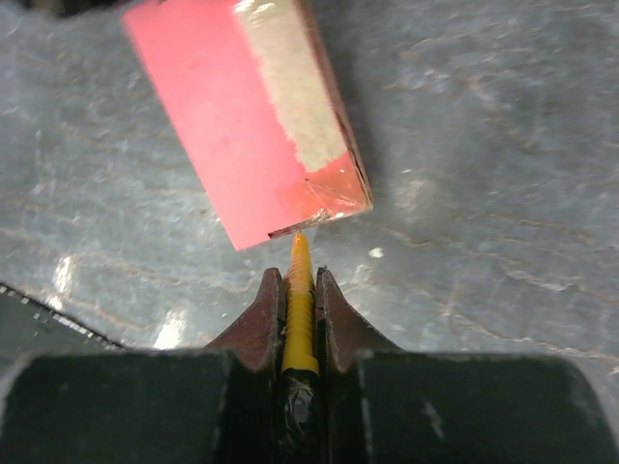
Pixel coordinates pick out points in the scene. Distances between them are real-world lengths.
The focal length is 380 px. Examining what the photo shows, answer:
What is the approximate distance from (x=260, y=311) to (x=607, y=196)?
199 millimetres

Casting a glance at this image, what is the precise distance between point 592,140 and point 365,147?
0.115 metres

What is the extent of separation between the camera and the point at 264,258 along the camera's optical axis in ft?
0.780

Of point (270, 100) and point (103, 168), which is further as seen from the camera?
point (103, 168)

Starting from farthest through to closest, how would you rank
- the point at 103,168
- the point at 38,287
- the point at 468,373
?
1. the point at 38,287
2. the point at 103,168
3. the point at 468,373

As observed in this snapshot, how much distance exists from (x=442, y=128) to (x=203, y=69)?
0.126 meters

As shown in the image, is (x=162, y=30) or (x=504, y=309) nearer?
(x=162, y=30)

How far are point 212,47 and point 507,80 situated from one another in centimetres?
14.7

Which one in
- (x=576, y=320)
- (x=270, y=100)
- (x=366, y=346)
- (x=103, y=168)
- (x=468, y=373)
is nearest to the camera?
(x=468, y=373)

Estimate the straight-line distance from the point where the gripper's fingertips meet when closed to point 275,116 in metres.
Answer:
0.082

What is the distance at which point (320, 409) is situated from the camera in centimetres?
8.1

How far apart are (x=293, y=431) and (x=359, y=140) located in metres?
0.164

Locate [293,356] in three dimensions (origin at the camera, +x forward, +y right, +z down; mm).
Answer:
(89, -3, 29)

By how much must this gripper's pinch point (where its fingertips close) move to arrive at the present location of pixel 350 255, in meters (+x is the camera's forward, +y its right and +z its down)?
(0.079, 0.028, -0.004)

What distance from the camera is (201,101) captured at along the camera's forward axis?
0.189 meters

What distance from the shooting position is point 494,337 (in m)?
0.228

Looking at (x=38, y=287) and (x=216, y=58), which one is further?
(x=38, y=287)

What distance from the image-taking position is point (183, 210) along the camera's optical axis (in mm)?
238

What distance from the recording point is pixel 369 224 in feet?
0.725

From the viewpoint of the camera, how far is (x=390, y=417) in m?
0.037

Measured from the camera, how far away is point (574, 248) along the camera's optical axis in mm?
206

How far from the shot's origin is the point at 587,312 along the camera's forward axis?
0.704 ft

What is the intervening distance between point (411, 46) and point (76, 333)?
0.295 meters

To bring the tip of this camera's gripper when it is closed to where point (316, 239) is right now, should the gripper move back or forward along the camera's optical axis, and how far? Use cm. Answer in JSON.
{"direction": "forward", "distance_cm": 7.9}

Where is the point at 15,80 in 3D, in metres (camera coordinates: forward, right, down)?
(0.231, -0.180, -0.094)

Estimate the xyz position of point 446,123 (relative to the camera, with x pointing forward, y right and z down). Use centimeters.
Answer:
(19.9, 7.3, -5.8)

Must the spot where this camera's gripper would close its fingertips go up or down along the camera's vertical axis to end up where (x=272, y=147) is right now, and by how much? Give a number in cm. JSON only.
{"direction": "up", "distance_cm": 6.0}
